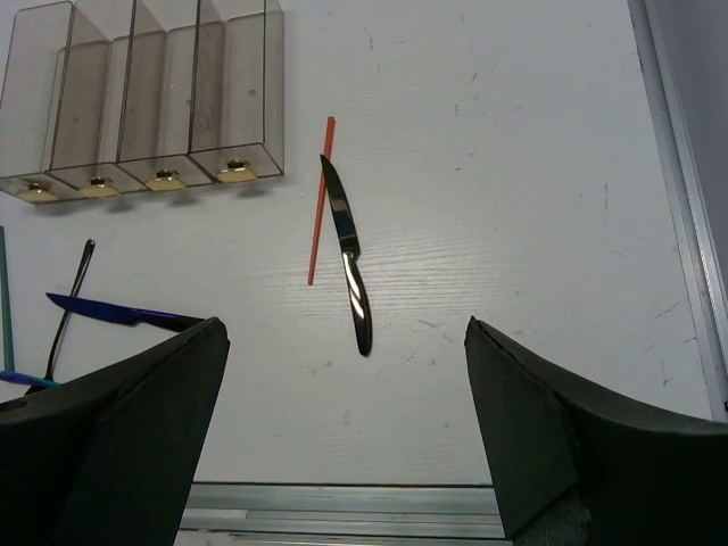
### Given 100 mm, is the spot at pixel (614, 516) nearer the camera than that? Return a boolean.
true

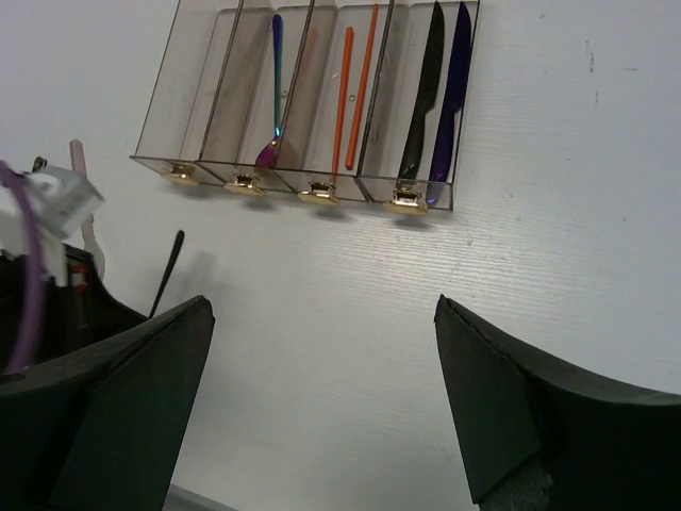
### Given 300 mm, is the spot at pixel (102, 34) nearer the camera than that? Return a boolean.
false

